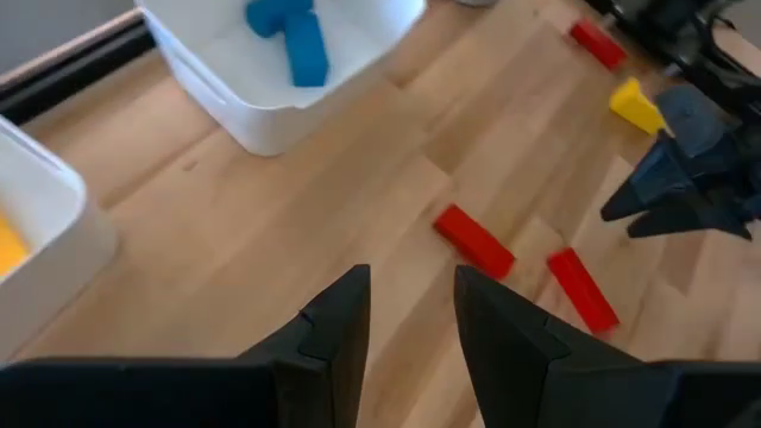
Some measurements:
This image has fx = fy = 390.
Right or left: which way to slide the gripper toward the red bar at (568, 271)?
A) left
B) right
B)
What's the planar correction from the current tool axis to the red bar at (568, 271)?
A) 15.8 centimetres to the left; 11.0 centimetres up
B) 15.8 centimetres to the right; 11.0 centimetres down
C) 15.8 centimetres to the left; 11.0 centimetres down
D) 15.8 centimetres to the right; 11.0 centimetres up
B)
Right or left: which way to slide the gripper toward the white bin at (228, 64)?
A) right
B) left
B)
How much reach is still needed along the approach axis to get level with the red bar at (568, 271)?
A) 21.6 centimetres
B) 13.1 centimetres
A)
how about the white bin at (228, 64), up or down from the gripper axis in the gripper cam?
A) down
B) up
B)
